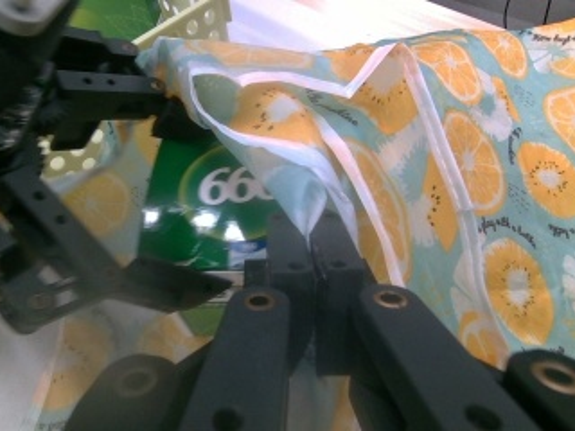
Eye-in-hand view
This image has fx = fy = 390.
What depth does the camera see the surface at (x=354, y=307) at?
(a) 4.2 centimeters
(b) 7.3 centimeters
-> b
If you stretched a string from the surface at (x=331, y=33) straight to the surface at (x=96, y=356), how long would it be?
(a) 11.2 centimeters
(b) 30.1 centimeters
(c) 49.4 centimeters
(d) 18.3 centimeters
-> b
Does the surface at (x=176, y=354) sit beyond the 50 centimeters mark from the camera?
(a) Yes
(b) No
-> b
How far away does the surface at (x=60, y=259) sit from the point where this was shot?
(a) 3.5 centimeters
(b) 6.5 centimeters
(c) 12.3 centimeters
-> c
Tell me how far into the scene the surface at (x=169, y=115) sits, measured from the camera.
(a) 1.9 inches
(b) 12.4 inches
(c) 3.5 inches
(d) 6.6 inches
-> d
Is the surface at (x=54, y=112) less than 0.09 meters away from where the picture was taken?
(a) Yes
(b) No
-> b
